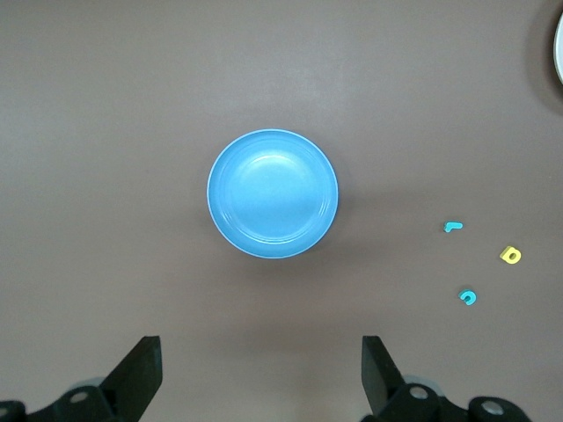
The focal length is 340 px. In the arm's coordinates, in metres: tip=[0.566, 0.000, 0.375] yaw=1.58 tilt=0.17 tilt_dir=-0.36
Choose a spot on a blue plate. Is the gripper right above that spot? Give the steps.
Blue plate: pixel (273, 186)
Where the gripper would land: (292, 195)
Offset right in the image ≈ -0.029 m
Offset up in the image ≈ 0.013 m
Image right, in the arm's axes = (cos(yaw), sin(yaw)) = (cos(1.58), sin(1.58)) = (-0.009, 1.000)
Image up, in the arm's axes = (-sin(yaw), cos(yaw)) = (-1.000, -0.009)
Move = offset right * image right + offset up * image up = -0.029 * (-0.009, 1.000) + 0.013 * (-1.000, -0.009) = (-0.013, -0.029) m
New position = tip + move = (0.566, 0.000) + (-0.013, -0.029) = (0.553, -0.029) m
Length of the move = sqrt((-0.013)^2 + (-0.029)^2) = 0.032 m
Lined up (within 0.02 m)? 0.032 >= 0.02, so no
